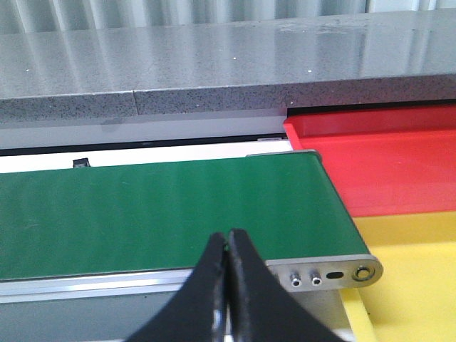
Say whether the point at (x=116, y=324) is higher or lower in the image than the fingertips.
Lower.
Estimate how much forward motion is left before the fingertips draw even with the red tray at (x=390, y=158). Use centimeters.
35.6cm.
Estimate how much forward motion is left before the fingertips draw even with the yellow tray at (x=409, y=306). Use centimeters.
12.6cm.
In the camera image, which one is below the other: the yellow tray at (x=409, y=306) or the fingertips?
The yellow tray at (x=409, y=306).
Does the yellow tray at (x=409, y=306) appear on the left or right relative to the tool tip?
Right.
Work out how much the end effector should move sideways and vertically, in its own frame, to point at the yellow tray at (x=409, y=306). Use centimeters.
Right: 14.1cm, down: 13.4cm.
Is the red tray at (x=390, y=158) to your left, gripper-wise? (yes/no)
No.
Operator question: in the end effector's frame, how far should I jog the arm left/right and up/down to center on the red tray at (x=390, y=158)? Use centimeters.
Right: 21.8cm, down: 9.2cm.
